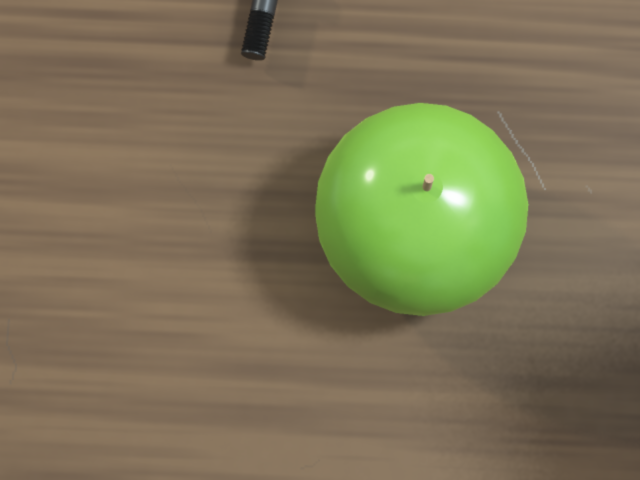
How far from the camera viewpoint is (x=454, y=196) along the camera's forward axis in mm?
499

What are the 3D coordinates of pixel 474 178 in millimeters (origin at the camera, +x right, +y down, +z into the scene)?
(43, -17, 502)

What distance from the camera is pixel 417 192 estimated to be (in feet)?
1.637

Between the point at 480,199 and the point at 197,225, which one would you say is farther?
the point at 197,225

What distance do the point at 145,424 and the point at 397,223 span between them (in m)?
0.104

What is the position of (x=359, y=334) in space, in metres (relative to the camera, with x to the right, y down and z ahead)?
(0.012, 0.029, 0.548)

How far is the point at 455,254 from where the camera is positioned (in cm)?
50.1

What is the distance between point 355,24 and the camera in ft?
1.863

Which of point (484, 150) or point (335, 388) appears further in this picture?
point (335, 388)

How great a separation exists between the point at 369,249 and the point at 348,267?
0.012m

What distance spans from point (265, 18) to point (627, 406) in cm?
16.1

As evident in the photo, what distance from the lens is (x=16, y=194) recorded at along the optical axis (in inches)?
21.91

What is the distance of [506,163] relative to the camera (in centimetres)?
51.2

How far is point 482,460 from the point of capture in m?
0.541

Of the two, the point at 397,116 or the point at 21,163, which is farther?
the point at 21,163

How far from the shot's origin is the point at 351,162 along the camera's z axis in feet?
1.669

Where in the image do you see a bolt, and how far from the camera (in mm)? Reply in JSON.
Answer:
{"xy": [258, 29], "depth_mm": 556}

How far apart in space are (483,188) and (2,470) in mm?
167
